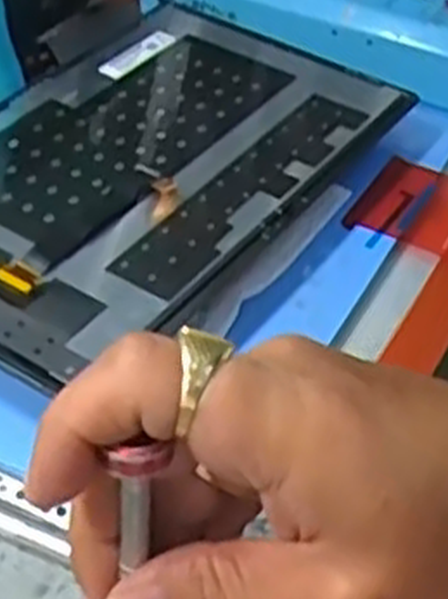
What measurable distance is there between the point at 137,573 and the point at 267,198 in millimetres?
221

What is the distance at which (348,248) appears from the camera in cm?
46.0

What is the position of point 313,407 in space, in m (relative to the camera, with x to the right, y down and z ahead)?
(0.020, 0.024, 0.223)

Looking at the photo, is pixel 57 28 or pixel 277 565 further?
pixel 57 28

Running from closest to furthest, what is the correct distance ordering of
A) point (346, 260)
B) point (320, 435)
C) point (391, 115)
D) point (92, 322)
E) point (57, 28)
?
point (320, 435) < point (92, 322) < point (346, 260) < point (391, 115) < point (57, 28)

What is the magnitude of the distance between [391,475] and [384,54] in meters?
0.362

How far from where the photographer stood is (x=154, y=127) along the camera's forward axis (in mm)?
481

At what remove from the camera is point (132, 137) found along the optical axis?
1.560ft

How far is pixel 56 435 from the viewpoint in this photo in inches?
9.00

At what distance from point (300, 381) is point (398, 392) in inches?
1.15

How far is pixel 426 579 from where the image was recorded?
0.228 metres

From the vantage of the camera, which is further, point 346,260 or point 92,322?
point 346,260

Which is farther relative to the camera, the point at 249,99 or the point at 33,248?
the point at 249,99

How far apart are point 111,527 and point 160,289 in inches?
6.06

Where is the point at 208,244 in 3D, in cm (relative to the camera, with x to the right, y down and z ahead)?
(-0.6, -2.2, 41.8)

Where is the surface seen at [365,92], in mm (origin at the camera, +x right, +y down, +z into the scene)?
(71, -103, 497)

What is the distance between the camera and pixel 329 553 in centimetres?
23.1

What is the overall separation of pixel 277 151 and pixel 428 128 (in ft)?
0.393

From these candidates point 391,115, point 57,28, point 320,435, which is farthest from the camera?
point 57,28

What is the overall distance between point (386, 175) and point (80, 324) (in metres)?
0.198

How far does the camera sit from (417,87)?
53.7 centimetres

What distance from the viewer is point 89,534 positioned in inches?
10.12

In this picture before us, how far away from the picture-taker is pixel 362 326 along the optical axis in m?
0.459
